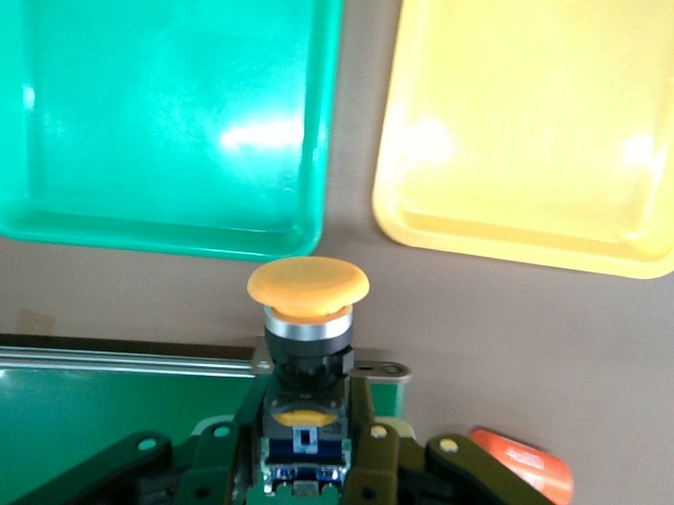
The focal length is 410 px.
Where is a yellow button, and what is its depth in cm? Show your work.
Location: (308, 288)
Edges: (248, 289), (368, 289)
Span in pixels = 368 - 248 = 120 px
True span: about 4.1 cm
Distance = focal length * true span / span in pixels = 410 * 4.1 / 120 = 14.0 cm
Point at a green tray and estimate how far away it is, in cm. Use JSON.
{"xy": [164, 125], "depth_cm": 31.6}
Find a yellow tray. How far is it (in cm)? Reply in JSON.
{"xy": [528, 134], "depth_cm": 32.9}
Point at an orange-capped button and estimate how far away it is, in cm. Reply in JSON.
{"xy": [541, 468], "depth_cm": 35.1}
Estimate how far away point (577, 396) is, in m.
0.378
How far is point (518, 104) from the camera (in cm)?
32.4
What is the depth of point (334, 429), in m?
0.126
